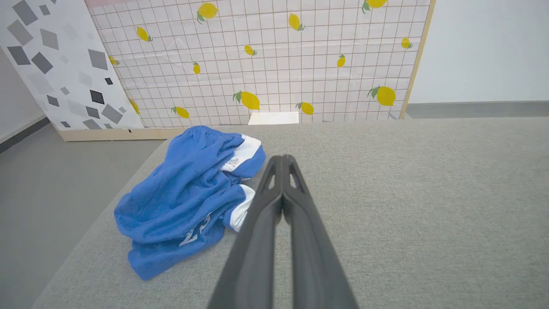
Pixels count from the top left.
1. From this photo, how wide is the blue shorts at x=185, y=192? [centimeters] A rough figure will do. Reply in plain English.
The blue shorts at x=185, y=192 has a width of 13 cm.
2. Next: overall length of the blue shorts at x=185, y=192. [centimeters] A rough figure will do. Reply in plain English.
The true length of the blue shorts at x=185, y=192, not its pixel size, is 19 cm.
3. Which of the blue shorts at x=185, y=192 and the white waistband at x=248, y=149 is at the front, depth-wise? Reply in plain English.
Of the blue shorts at x=185, y=192 and the white waistband at x=248, y=149, the camera is closer to the blue shorts.
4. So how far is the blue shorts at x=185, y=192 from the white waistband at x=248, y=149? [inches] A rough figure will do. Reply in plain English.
Going straight from the blue shorts at x=185, y=192 to the white waistband at x=248, y=149 covers 4 in.
